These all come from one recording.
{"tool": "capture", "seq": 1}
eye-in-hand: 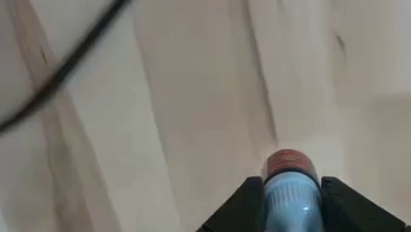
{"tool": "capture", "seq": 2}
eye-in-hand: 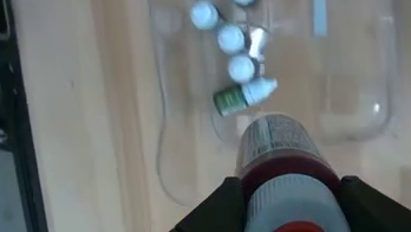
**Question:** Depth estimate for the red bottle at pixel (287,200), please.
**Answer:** The depth is 8.5 centimetres.

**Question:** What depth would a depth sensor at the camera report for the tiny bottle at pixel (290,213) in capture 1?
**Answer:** Depth: 9.1 centimetres.

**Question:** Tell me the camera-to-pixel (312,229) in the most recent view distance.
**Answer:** Depth: 8.1 centimetres.

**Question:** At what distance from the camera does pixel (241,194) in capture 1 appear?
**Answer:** Close to 9.2 centimetres.

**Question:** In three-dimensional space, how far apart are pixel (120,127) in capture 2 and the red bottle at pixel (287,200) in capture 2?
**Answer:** The distance is about 26.0 centimetres.

